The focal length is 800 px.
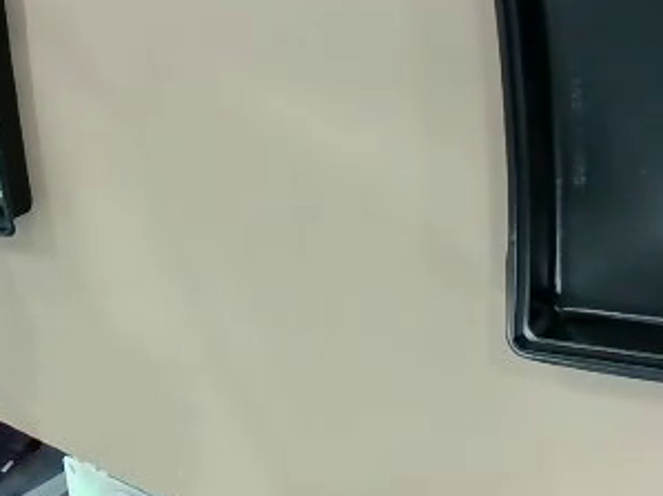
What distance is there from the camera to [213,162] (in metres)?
0.439

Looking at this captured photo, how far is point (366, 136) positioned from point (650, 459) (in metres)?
0.202

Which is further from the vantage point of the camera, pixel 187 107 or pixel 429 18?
pixel 187 107

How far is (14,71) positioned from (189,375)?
246mm

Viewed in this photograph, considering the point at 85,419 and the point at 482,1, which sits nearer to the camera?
the point at 482,1

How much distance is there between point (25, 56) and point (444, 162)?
31.3cm

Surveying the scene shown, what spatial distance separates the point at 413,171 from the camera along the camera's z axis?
14.64 inches

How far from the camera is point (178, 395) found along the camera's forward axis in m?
0.508

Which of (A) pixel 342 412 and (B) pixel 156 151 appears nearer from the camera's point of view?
(A) pixel 342 412

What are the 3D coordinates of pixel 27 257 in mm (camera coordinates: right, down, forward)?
(-228, 5, 568)

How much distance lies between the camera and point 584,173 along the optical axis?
32.5 cm

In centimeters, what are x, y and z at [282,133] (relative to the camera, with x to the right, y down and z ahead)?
(-2.4, -5.9, 40.7)

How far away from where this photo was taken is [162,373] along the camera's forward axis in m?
0.512

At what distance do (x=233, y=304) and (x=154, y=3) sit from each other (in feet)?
0.595

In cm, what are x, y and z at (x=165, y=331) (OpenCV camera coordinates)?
(-10.6, 5.3, 49.9)

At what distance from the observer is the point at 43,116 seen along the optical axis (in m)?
0.513

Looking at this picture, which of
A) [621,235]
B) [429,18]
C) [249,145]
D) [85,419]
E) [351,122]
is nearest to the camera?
[621,235]

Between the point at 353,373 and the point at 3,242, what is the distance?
0.320 meters

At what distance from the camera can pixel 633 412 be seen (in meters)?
0.337

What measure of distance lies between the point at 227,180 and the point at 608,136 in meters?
0.212

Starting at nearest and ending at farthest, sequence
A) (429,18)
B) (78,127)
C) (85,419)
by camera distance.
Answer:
1. (429,18)
2. (78,127)
3. (85,419)

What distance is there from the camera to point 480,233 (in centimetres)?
36.1

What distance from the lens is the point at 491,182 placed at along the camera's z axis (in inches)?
13.85
